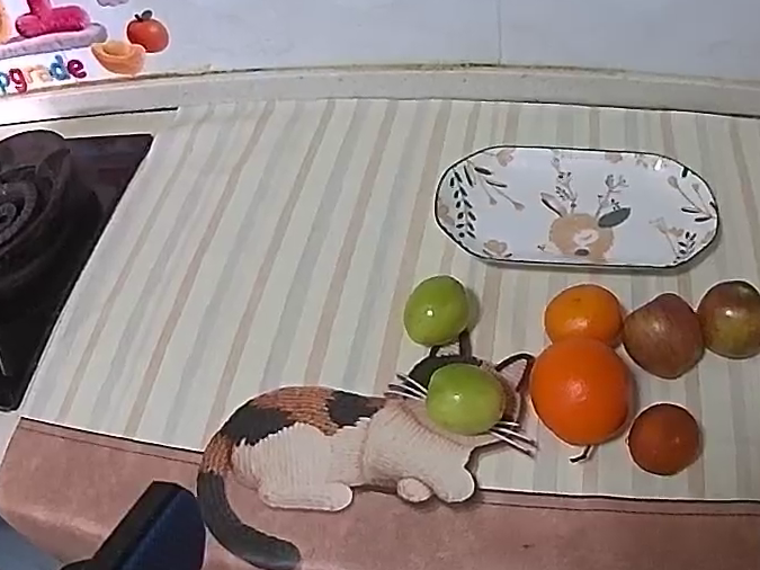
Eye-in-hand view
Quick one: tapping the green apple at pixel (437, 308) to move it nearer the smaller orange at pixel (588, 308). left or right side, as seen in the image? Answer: left
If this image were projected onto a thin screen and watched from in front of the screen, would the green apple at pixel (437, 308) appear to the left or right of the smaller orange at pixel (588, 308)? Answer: left
